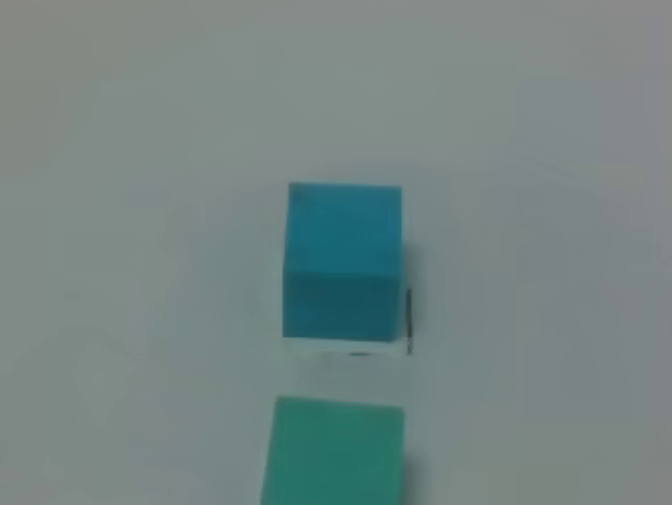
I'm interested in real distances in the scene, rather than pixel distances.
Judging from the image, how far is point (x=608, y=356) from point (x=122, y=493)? Roughly 17.7 centimetres
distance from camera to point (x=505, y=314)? Roughly 45.2 centimetres
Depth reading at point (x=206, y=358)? Roughly 43.4 centimetres
